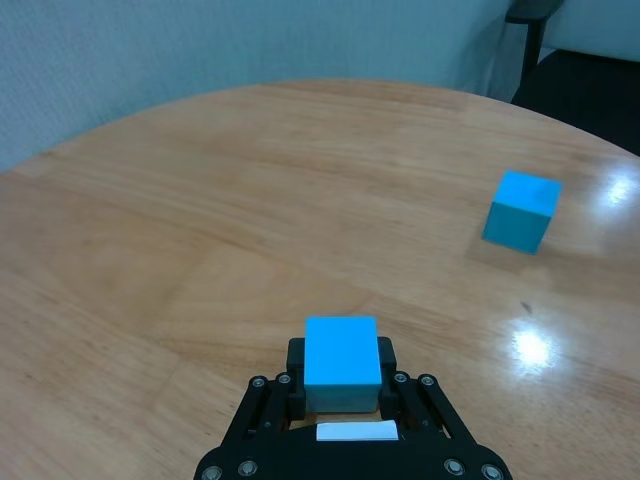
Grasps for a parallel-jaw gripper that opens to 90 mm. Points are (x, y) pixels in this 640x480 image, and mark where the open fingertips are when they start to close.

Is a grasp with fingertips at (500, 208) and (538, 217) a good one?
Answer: No

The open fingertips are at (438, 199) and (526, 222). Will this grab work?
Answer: No

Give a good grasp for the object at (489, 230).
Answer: [[471, 209], [566, 235]]

